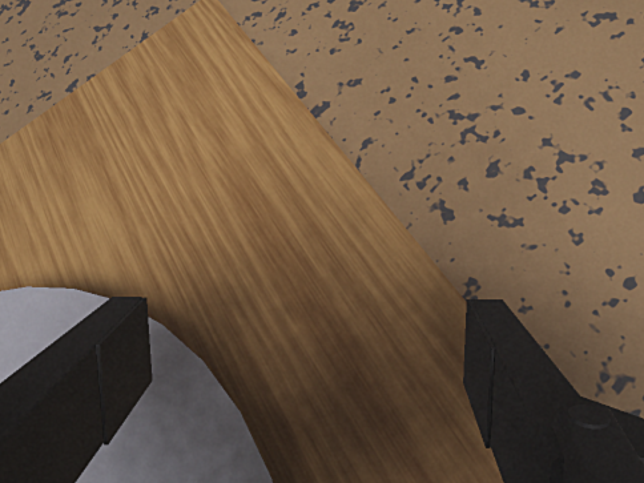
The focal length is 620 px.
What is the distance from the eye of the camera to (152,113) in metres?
0.230

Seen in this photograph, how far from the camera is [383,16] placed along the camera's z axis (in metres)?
0.215

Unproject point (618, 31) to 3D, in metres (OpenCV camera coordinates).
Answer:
(0.089, -0.063, 0.180)

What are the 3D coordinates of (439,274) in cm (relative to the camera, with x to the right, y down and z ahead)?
(3.2, 0.9, 16.6)

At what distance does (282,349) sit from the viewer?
17.3 cm

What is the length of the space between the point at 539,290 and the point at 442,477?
0.169 feet

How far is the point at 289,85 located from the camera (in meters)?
0.216

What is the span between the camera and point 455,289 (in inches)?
6.39

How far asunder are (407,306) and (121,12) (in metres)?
0.189

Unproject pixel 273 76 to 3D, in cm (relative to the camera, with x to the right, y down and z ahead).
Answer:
(-1.7, -5.8, 21.7)

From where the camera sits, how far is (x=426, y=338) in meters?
0.160

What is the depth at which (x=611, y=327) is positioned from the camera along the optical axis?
14.8cm

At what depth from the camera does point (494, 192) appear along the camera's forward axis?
0.567ft

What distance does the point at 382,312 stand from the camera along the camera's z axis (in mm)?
167
